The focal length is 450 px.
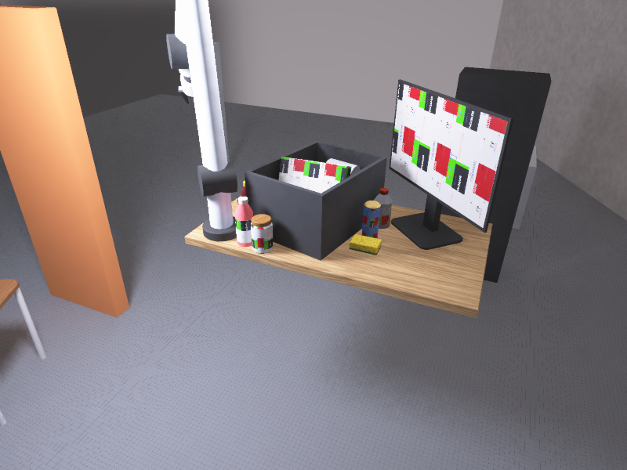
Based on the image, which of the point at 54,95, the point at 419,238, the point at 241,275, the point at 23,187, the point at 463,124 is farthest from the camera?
the point at 241,275

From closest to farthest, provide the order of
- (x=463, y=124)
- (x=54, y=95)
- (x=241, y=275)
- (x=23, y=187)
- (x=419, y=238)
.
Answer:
1. (x=463, y=124)
2. (x=419, y=238)
3. (x=54, y=95)
4. (x=23, y=187)
5. (x=241, y=275)

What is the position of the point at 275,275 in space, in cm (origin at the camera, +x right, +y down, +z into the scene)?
(-24.4, 25.9, 285.9)

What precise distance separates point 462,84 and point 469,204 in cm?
131.9

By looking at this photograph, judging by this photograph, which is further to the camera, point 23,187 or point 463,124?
point 23,187

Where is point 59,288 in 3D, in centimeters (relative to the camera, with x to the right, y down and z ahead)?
(-146.7, 31.1, 257.8)

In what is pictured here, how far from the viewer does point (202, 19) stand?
124.3 centimetres

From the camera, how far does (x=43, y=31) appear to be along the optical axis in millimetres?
1766

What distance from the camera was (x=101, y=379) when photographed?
2103mm

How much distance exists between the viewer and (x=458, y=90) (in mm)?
2390

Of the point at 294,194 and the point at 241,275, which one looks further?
the point at 241,275

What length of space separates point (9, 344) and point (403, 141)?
86.92 inches

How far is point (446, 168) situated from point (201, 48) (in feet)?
2.632

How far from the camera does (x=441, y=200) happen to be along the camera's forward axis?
4.680 ft

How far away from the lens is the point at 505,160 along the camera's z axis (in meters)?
2.458

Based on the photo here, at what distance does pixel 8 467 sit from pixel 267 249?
1.380 metres

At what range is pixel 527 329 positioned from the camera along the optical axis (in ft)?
8.023

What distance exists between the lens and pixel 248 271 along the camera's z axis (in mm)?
2893

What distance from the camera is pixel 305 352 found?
2270 mm

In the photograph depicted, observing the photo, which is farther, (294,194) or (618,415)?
(618,415)

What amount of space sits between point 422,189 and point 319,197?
0.428 m

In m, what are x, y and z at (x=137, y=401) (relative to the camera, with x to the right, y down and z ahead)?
(-0.788, 0.746, 1.997)

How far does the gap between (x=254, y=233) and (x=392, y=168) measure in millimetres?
614
